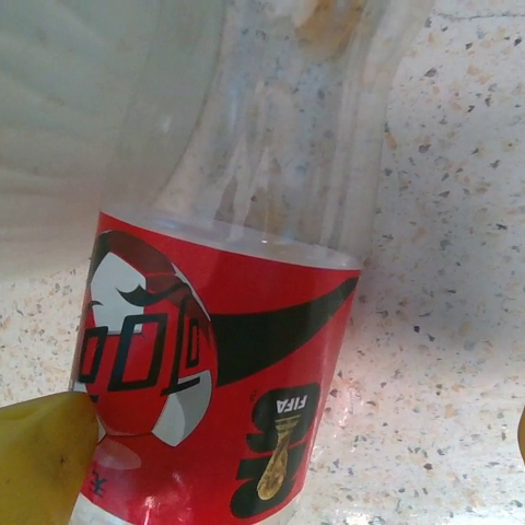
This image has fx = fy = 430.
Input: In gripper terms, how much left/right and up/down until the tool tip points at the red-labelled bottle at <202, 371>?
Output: 0.022 m left, then 0.010 m up
